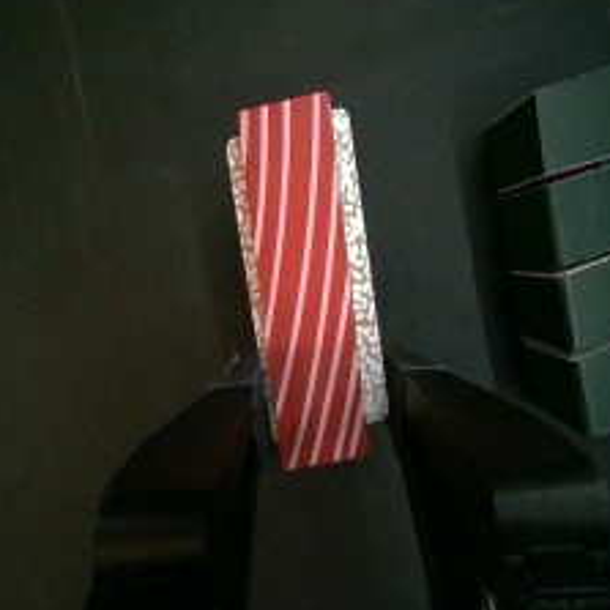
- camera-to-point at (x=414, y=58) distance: 17.6 cm
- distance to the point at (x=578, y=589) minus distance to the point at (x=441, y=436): -2.3 cm
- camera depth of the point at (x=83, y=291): 17.7 cm
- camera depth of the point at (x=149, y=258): 17.7 cm
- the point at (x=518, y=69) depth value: 17.6 cm
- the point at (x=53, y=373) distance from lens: 17.8 cm
